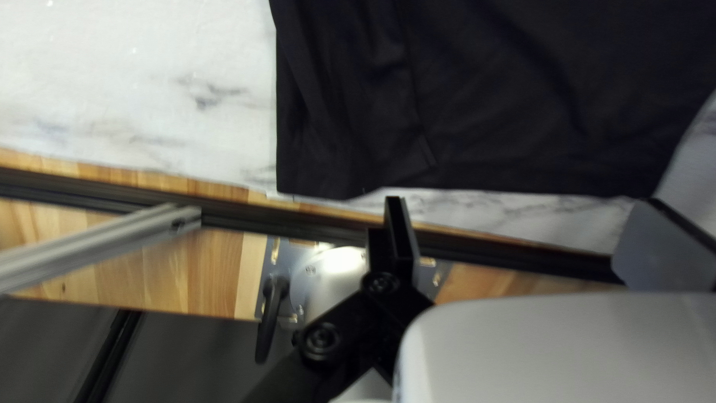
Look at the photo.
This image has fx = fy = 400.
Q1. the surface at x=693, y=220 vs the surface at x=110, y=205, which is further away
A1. The surface at x=693, y=220.

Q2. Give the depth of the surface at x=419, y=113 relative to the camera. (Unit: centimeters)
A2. Approx. 30.4 centimeters.

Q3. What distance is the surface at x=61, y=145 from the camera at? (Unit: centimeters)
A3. Approx. 29.7 centimeters.

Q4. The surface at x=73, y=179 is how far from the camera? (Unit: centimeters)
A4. Approx. 31.9 centimeters.

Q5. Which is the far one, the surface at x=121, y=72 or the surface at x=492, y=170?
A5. The surface at x=492, y=170.

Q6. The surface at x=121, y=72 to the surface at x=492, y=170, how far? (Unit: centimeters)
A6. Approx. 29.1 centimeters.

